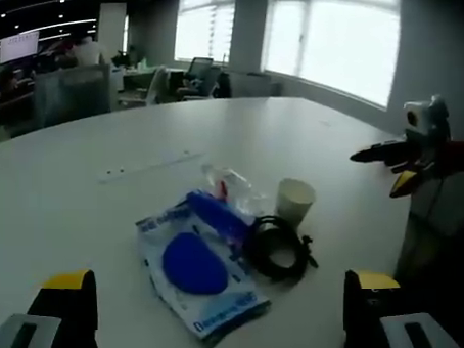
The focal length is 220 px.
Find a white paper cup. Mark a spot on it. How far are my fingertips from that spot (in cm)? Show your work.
Where the fingertips would meet: at (229, 253), depth ≈ 12.4 cm
White paper cup: at (295, 198), depth ≈ 36.6 cm
Forward = object depth − fingertip depth = 36.6 − 12.4 = 24.2 cm
Right of the fingertips ≈ 11.1 cm
Down from the fingertips ≈ -0.1 cm
Distance = √(forward² + right² + down²) = √(24.2² + 11.1² + (-0.1)²) = 26.6 cm
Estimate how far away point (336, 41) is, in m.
1.839
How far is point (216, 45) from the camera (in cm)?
324.2
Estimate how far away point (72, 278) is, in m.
0.076
